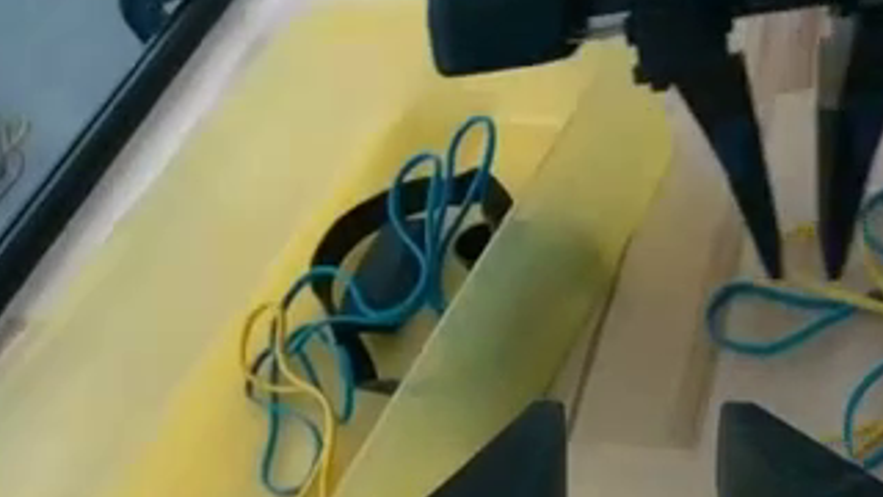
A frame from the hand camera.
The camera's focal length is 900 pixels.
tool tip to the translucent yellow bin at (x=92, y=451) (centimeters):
32.2
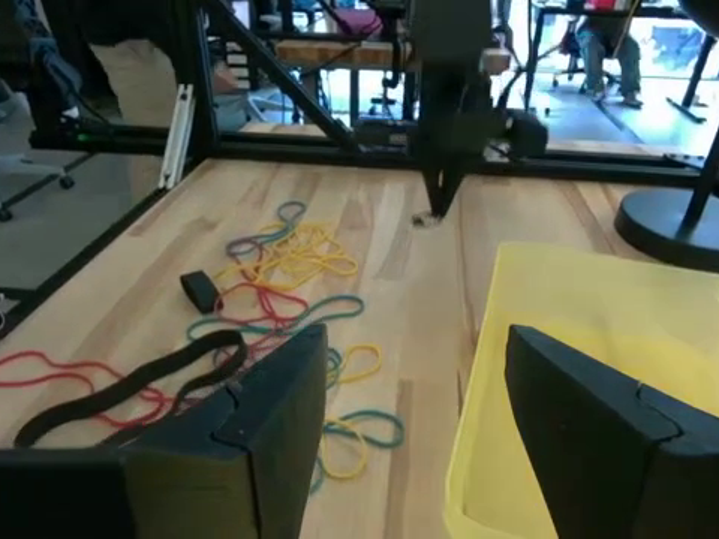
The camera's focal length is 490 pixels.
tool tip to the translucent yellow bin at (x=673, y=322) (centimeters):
36.7
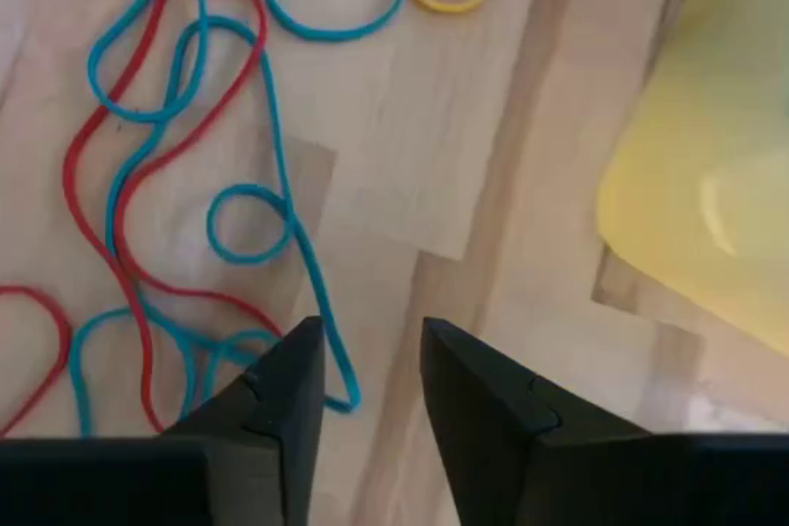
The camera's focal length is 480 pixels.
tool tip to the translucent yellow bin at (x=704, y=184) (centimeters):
12.6
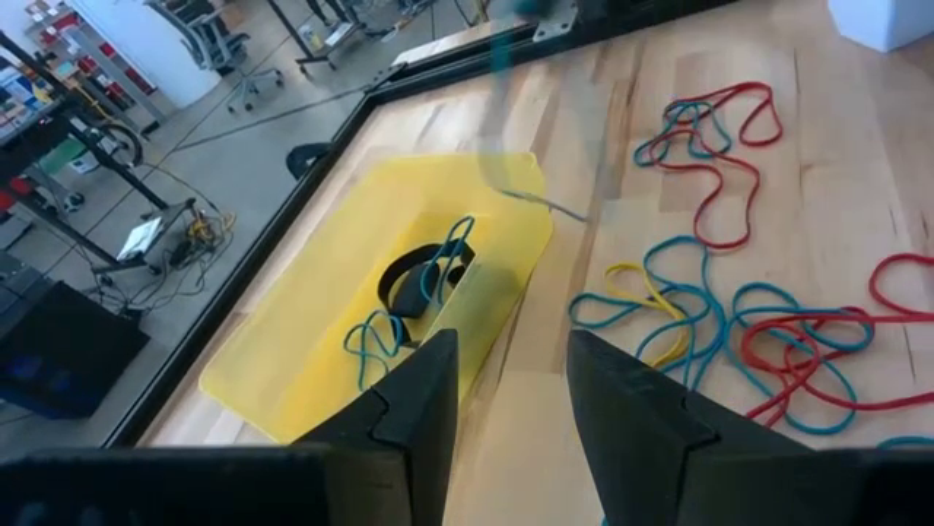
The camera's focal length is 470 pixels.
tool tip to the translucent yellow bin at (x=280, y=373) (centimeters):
34.5
